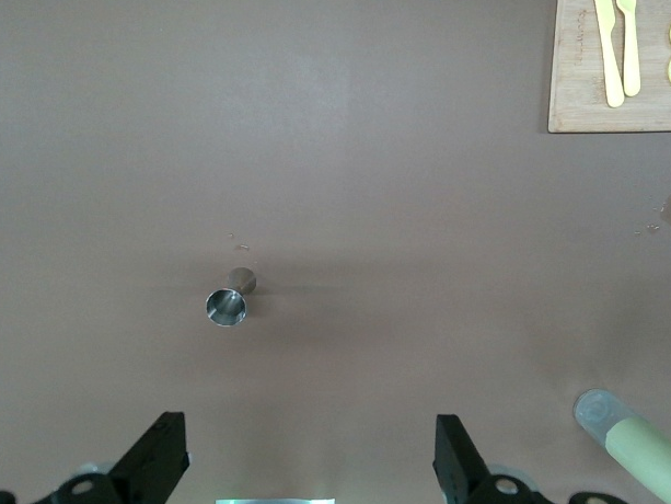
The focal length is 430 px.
- distance between the surface at (61, 248) and the surface at (49, 147): 14 centimeters.
- the surface at (599, 220) observed depth: 62 centimeters.
- the surface at (347, 390) camera range: 66 centimeters.
- the surface at (347, 390)–the surface at (279, 32) distance: 52 centimeters.
- the surface at (49, 147) range from camera: 56 centimeters.
- farther object (the surface at (162, 478) | the surface at (279, 32)): The surface at (279, 32).
